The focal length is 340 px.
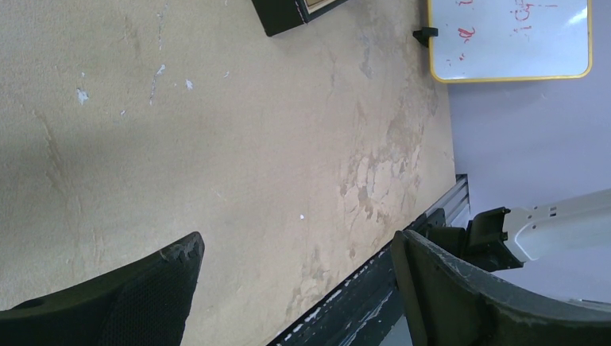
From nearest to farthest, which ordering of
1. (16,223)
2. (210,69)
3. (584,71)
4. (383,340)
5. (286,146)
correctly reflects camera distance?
(16,223) < (210,69) < (286,146) < (383,340) < (584,71)

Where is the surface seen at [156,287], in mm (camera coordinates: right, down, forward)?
(-47, 36, 108)

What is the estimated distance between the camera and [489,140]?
0.739m

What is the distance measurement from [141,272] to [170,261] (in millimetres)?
19

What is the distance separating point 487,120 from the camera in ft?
2.397

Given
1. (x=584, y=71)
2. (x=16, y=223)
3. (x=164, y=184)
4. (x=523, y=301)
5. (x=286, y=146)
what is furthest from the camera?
(x=584, y=71)

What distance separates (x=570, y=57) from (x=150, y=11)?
0.657m

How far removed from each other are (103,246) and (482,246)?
463 mm

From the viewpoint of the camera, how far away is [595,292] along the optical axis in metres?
0.680

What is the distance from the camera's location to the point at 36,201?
184 mm

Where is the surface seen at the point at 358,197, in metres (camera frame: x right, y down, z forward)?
(0.069, 0.032, 0.433)

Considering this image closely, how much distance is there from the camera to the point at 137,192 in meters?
0.224

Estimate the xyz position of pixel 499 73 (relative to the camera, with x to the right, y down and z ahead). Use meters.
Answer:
(0.340, -0.174, 0.581)

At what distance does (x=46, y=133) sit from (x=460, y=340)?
0.712 ft

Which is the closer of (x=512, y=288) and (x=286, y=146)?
(x=512, y=288)

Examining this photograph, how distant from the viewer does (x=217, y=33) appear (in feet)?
0.904

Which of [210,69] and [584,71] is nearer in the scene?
[210,69]

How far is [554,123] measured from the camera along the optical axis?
0.652 metres

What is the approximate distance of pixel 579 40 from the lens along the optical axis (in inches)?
22.12

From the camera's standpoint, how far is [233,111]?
286mm

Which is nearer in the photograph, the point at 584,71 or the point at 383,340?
the point at 383,340

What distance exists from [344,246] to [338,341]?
0.349 ft

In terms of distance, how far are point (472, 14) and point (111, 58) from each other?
0.587 meters
